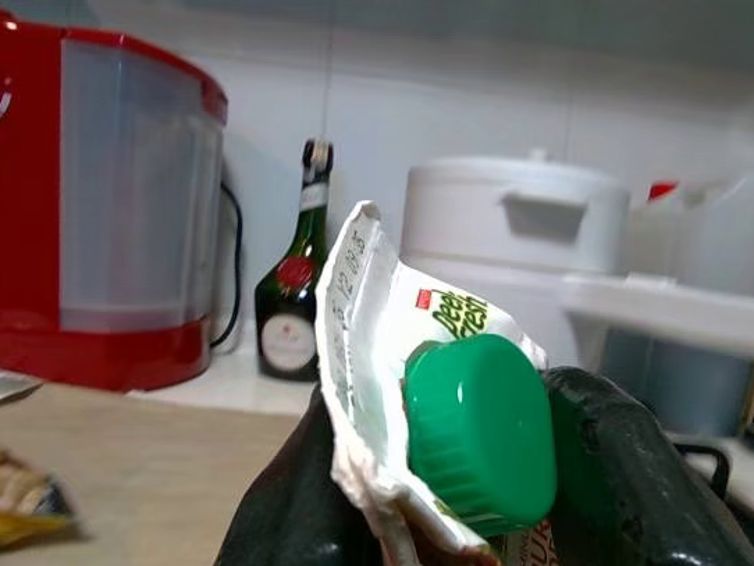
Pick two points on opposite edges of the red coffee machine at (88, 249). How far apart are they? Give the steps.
Actual size ≈ 26.2 cm
Edges: (79, 383), (103, 32)
Size in pixels = √((103 − 79)² + (383 − 32)²) = 352 px
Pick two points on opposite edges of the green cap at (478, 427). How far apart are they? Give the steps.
Actual size ≈ 2.6 cm
Edges: (468, 337), (490, 534)
Size in pixels = √((490 − 468)² + (534 − 337)²) = 198 px
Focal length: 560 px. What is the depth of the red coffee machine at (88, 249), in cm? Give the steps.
Distance = focal length × actual size ÷ size in pixels = 560 × 26.2 ÷ 352 = 41.7 cm
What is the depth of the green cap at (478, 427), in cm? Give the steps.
Distance = focal length × actual size ÷ size in pixels = 560 × 2.6 ÷ 198 = 7.4 cm
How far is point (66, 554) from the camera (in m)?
0.22
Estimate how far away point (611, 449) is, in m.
0.07
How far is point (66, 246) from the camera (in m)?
0.42
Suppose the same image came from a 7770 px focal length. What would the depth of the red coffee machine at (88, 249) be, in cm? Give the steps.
Distance = focal length × actual size ÷ size in pixels = 7770 × 26.2 ÷ 352 = 578.3 cm
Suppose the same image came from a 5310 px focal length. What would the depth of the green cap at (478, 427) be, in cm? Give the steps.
Distance = focal length × actual size ÷ size in pixels = 5310 × 2.6 ÷ 198 = 69.7 cm
